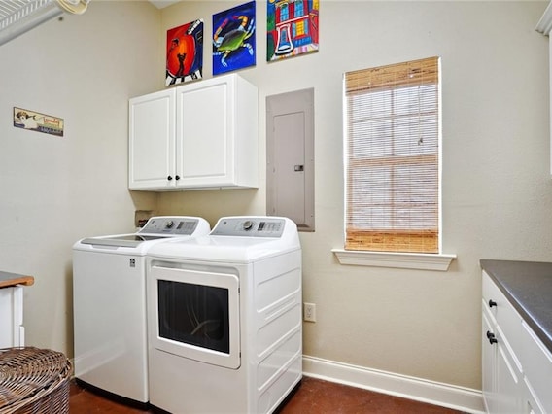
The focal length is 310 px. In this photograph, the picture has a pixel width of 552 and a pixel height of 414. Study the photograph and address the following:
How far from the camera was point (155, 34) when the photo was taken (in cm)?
286

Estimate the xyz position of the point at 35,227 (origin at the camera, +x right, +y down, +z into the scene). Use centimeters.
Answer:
(-153, 13, 199)

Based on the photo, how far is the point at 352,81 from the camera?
2.09 metres

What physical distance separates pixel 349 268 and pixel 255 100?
1.44m

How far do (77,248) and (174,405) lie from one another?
3.78 ft

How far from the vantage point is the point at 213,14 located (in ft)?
8.57

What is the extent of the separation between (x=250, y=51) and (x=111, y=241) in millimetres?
1753

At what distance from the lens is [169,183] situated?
2406mm

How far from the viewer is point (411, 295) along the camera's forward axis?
6.29 feet

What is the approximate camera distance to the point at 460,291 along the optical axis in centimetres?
180

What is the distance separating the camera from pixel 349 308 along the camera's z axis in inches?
82.2

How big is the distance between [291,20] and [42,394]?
2499 millimetres

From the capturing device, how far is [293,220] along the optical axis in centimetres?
228

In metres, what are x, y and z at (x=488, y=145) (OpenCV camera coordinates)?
(1.22, -0.35, 1.75)

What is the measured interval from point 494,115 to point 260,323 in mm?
1737

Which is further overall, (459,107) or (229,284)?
(459,107)

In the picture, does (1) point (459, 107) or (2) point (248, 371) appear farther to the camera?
(1) point (459, 107)

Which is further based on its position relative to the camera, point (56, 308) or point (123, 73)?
point (123, 73)

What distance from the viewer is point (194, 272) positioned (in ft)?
5.30

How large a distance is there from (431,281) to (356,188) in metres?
0.74

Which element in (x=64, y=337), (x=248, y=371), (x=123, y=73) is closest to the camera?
(x=248, y=371)

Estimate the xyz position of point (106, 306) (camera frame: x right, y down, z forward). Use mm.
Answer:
(-1037, 610, 1901)

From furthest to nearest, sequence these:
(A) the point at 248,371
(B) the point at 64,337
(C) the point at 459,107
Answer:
(B) the point at 64,337 > (C) the point at 459,107 > (A) the point at 248,371
